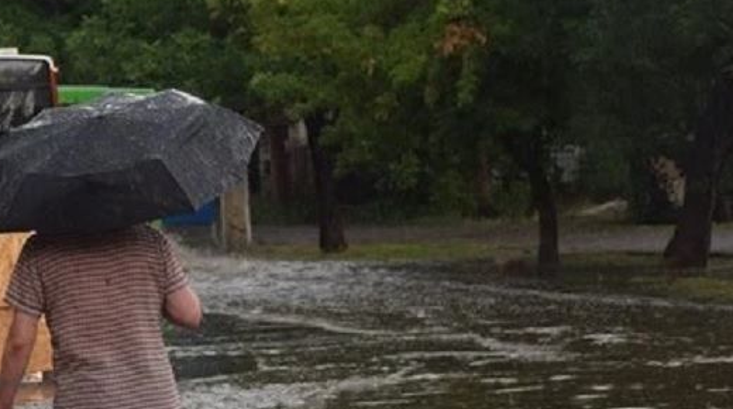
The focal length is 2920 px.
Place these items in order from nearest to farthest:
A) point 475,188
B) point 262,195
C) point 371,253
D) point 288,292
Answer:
point 288,292
point 371,253
point 475,188
point 262,195

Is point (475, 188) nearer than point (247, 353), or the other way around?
point (247, 353)

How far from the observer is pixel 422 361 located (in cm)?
2565

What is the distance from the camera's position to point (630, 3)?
119 feet

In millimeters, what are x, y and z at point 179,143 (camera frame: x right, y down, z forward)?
(-685, -225, 10724)

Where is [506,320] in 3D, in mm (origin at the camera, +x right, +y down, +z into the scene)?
(1495, 1242, 31293)

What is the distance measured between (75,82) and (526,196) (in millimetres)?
10621

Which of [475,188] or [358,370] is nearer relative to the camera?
[358,370]

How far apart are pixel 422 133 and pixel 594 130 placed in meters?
4.51

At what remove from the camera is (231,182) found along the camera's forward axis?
35.5 ft

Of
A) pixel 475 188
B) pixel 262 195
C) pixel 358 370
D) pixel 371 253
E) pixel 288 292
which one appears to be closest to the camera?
pixel 358 370

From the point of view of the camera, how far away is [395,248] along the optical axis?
53809 mm

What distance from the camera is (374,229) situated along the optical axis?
6522cm

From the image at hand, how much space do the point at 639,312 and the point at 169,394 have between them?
21.3 metres

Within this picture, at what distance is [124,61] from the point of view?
5747 cm

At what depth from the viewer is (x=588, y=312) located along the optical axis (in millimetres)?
32014

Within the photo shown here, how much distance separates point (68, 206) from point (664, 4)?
2578cm

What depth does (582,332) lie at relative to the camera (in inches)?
1131

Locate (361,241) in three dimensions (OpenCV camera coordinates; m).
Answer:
(-0.10, 0.75, 58.69)

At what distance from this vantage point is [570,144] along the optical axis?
1748 inches

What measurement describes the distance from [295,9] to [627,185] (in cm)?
1251

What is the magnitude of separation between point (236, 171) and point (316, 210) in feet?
203

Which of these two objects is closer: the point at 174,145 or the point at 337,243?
the point at 174,145
